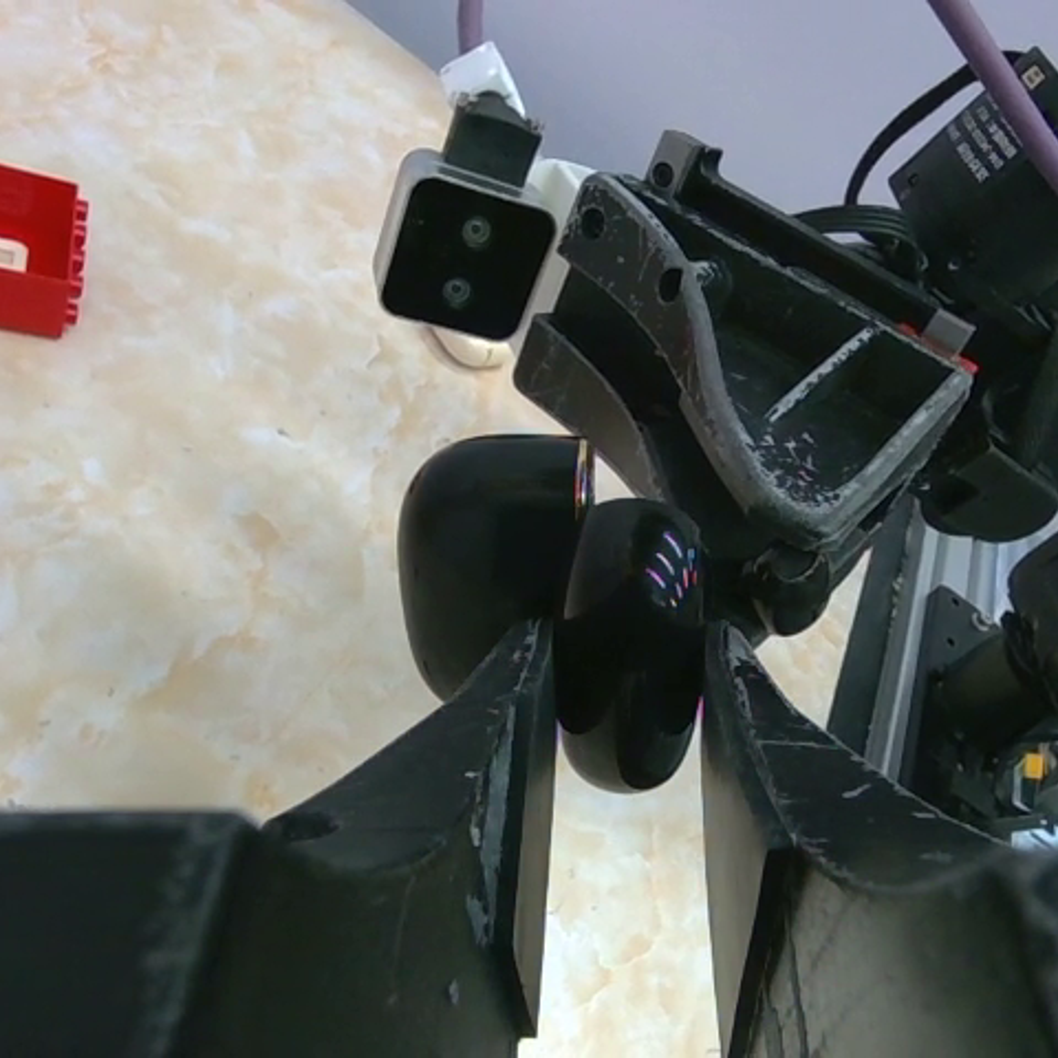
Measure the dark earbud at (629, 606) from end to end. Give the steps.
Physical size ≈ 4.2 cm
Endpoints: (625, 790), (632, 501)
Apparent size = √((632 - 625)² + (790 - 501)²) = 289 px
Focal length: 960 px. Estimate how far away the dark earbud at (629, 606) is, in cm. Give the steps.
Depth = focal length · physical size / apparent size = 960 · 4.2 / 289 = 14.0 cm
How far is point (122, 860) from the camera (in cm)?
3.4
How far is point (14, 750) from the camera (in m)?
0.300
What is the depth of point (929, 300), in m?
0.216
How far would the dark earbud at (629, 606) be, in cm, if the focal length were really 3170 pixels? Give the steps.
Depth = focal length · physical size / apparent size = 3170 · 4.2 / 289 = 46.1 cm
